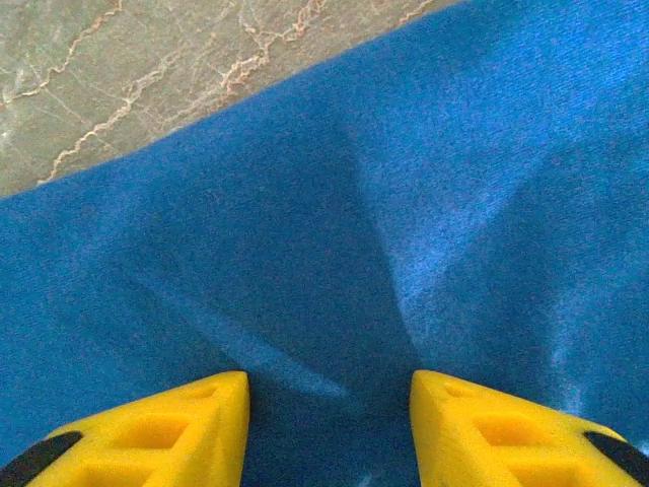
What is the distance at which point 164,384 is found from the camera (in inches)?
3.78

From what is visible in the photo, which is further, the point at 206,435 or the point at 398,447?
the point at 398,447

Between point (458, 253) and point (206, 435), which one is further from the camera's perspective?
point (458, 253)

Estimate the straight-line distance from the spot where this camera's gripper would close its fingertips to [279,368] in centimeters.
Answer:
1.3

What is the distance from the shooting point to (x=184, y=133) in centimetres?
9.1

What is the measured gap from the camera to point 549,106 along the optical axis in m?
0.09

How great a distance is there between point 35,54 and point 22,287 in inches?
2.21

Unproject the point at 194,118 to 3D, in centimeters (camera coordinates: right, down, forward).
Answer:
(-3.2, -2.9, 9.3)

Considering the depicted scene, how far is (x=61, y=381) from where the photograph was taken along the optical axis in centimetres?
9.6

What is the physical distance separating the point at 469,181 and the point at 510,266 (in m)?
0.02

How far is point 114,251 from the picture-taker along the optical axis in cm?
9.2

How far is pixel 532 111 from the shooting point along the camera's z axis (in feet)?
0.28

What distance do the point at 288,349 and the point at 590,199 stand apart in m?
0.08

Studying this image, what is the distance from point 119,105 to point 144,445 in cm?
7.5

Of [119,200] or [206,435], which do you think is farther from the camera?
[119,200]

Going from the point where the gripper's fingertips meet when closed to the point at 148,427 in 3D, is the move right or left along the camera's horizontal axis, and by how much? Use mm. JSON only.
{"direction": "left", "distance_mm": 33}

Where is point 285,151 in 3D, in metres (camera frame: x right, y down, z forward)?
(-0.010, -0.020, 0.089)

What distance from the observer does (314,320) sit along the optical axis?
0.09 meters

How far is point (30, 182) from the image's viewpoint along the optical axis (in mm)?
97

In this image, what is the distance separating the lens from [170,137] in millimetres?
92

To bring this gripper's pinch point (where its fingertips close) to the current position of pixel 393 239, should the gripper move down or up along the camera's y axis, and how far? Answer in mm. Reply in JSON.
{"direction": "up", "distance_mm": 35}

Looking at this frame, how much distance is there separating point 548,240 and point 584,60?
40mm

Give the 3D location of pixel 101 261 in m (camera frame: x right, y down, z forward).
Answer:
(-0.053, 0.005, 0.093)

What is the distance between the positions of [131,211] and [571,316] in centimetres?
10.1

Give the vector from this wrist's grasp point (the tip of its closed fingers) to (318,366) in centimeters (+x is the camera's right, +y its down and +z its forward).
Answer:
(-0.3, -0.5, 0.0)
